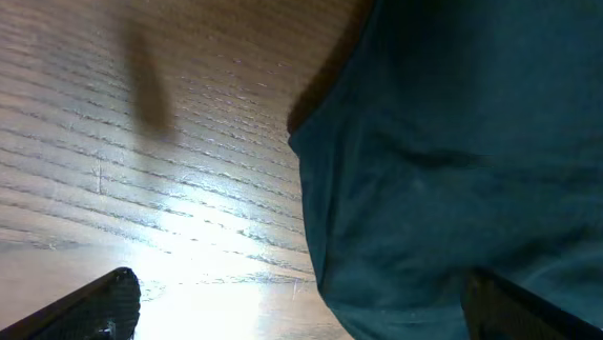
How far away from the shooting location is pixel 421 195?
0.167 meters

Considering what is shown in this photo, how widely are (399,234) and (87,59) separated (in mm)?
152

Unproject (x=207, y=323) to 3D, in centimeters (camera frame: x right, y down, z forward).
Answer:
(-4.6, 7.5, 16.7)

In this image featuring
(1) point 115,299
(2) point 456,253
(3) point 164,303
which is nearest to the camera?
(1) point 115,299

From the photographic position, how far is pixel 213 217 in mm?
150

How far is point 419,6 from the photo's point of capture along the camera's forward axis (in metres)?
0.139

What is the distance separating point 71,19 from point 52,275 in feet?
0.340

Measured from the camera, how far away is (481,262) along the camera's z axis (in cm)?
18.5

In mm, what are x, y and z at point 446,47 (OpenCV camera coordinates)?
(63, -53, 148)

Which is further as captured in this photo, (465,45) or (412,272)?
(412,272)

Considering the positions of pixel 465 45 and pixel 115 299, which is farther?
pixel 465 45

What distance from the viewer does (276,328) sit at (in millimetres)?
178

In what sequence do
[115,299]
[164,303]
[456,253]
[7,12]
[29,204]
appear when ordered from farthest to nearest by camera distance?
[456,253]
[164,303]
[29,204]
[7,12]
[115,299]

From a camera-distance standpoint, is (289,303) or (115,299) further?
(289,303)

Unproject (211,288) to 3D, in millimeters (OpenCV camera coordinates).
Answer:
(-43, 56, 162)

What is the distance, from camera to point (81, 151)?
0.421ft

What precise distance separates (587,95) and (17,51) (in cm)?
25.0

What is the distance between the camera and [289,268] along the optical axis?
0.551 ft

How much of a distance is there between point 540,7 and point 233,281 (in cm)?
18.8

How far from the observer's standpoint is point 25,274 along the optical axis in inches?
5.47

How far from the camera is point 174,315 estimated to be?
6.37 inches

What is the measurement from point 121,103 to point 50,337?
0.088 meters

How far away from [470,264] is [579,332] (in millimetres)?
131
